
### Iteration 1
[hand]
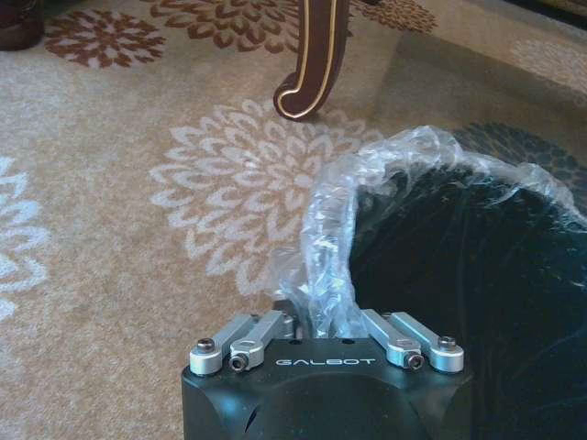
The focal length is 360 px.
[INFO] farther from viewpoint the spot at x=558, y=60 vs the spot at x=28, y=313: The spot at x=558, y=60.
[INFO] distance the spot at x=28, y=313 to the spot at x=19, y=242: 9.6 centimetres.
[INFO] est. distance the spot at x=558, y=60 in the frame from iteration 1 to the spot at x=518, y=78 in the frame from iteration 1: 28.2 centimetres.

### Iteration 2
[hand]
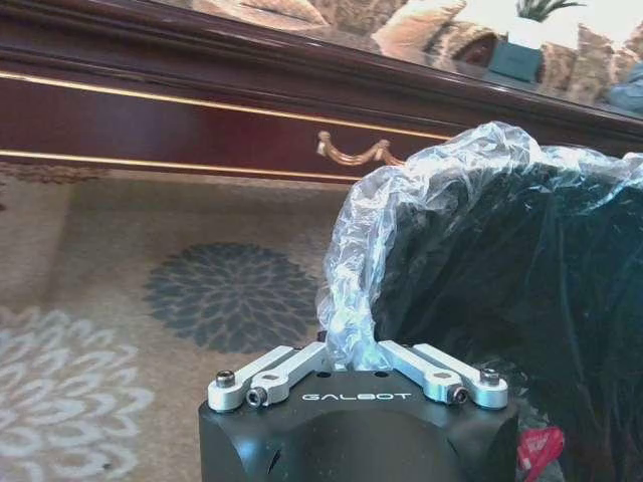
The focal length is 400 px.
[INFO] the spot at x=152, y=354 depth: 65.9 centimetres.

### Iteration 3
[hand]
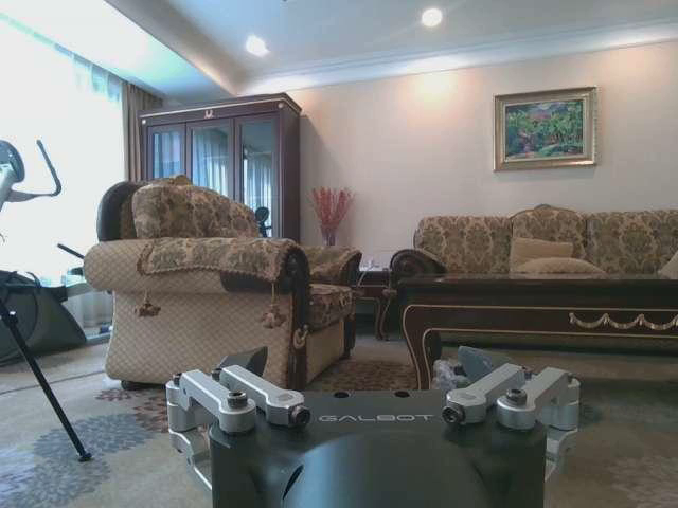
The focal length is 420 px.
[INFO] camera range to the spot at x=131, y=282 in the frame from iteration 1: 42.3 centimetres.
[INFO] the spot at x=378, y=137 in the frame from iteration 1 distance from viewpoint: 69.9 centimetres.
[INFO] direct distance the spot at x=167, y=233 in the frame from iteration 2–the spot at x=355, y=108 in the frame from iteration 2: 59.6 centimetres.
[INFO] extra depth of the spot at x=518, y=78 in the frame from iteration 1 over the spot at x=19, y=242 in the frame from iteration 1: 58.1 centimetres.
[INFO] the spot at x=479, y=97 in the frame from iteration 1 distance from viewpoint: 88.7 centimetres.
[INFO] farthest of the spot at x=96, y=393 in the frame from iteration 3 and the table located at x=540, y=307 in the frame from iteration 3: The spot at x=96, y=393 in the frame from iteration 3.
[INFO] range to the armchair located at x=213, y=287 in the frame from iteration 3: 160.0 centimetres.
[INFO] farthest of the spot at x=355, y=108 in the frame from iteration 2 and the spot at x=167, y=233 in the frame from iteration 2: The spot at x=167, y=233 in the frame from iteration 2.
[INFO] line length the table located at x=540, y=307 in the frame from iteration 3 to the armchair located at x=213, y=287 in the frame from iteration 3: 123.2 centimetres.
